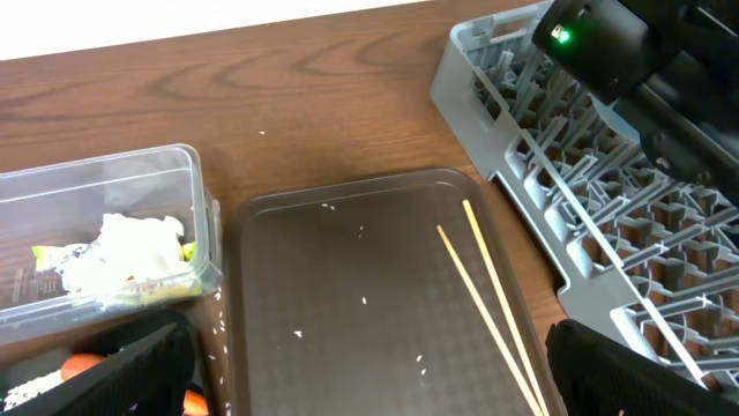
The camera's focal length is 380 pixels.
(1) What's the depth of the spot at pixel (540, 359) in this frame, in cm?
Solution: 37.7 cm or so.
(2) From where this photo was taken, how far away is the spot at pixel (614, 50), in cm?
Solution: Depth: 18.3 cm.
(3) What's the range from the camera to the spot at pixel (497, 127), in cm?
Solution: It's about 41.7 cm away.
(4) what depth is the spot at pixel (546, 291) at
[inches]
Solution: Approximately 16.3 in.
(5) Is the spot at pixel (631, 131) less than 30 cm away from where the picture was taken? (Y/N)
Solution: Y
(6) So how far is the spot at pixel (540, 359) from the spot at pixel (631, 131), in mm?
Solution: 262 mm
